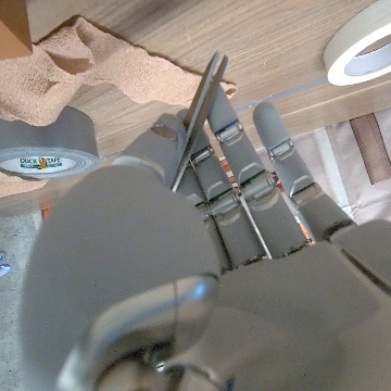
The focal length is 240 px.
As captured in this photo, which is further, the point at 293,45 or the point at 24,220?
the point at 24,220

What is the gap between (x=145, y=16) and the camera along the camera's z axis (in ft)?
0.637

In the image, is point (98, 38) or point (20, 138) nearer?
point (98, 38)

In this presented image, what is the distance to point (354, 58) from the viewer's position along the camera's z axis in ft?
0.919

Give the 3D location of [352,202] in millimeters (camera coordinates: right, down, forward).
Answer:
(366, 15, 528)

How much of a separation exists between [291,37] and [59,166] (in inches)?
13.26

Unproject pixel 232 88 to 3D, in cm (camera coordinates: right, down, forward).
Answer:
(5.0, -12.7, 31.1)

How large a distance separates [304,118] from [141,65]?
363 mm

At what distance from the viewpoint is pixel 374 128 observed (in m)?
0.514

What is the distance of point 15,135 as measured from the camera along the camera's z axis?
26.6 centimetres

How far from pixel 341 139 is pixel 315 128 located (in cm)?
6.5

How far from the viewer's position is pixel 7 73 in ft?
0.701

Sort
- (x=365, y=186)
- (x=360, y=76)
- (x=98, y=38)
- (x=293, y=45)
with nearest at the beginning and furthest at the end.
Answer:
1. (x=98, y=38)
2. (x=293, y=45)
3. (x=360, y=76)
4. (x=365, y=186)

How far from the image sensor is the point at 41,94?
8.83 inches

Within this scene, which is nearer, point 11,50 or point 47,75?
point 11,50

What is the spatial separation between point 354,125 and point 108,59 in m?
0.544

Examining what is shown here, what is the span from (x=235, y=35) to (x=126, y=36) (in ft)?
0.318

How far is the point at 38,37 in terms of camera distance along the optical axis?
0.199 metres

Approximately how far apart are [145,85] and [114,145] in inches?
7.81

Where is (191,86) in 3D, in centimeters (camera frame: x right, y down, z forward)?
(-0.3, -11.9, 29.0)

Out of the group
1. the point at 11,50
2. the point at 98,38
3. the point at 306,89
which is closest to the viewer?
the point at 11,50

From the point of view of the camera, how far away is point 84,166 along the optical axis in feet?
1.186

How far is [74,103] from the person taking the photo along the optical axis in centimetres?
30.0
